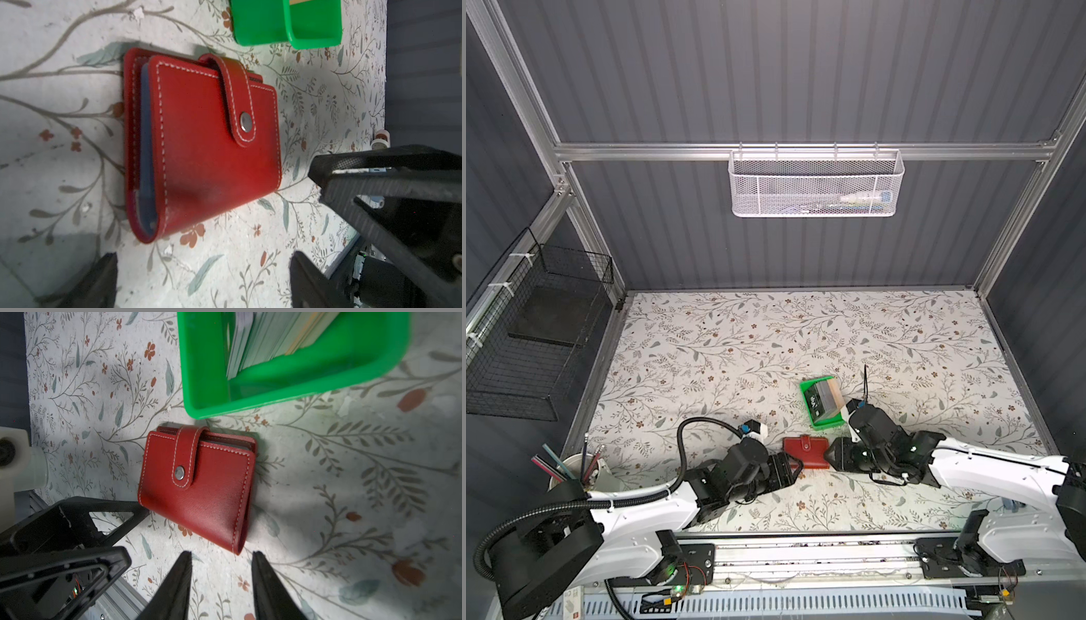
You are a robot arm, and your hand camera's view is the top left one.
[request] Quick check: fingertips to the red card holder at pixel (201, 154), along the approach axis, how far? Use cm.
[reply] 2.9
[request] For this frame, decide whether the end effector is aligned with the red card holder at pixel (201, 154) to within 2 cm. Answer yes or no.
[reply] No
